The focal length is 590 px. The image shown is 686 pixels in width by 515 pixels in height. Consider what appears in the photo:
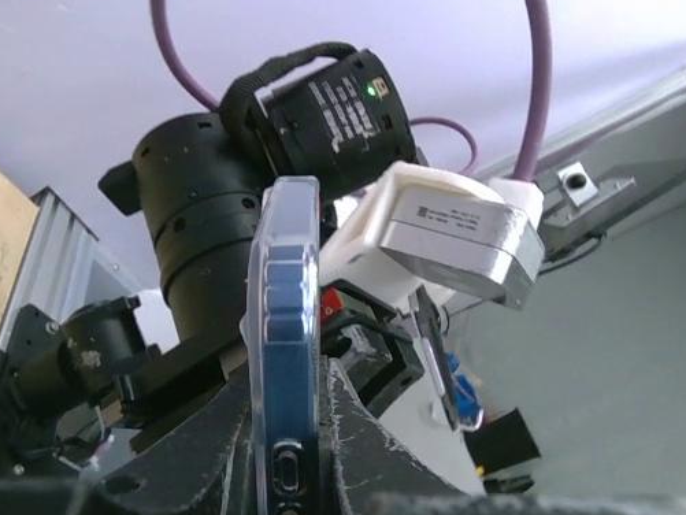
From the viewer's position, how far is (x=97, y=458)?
0.598m

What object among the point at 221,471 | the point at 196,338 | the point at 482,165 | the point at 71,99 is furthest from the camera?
the point at 482,165

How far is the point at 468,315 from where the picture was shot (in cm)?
347.9

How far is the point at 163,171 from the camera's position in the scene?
247mm

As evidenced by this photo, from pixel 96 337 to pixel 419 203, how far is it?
39.5cm

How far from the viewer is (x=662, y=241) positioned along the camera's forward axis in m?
3.254

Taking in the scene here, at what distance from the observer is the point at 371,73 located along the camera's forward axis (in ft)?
0.809

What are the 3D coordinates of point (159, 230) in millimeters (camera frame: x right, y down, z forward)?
(-76, -11, 240)

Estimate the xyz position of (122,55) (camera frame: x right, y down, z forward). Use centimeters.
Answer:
(-24.9, -22.8, 65.8)

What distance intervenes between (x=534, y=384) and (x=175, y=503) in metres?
3.220

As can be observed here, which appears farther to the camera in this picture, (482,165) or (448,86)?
(482,165)

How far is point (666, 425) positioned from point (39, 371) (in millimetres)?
2856

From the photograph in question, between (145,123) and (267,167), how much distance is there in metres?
0.526

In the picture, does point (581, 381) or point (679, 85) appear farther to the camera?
point (581, 381)

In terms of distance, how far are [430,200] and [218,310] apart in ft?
0.283

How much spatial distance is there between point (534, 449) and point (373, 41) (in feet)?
8.061

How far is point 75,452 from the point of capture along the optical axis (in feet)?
1.873

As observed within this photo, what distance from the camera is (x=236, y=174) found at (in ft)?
0.810

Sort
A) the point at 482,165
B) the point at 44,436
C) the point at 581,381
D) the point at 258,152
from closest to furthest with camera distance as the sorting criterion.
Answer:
the point at 258,152
the point at 44,436
the point at 482,165
the point at 581,381

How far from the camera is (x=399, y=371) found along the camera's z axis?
0.697 ft

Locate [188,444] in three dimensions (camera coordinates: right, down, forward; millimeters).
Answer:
(-23, 28, 86)

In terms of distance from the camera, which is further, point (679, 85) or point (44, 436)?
point (679, 85)

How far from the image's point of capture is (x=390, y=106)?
0.803 feet
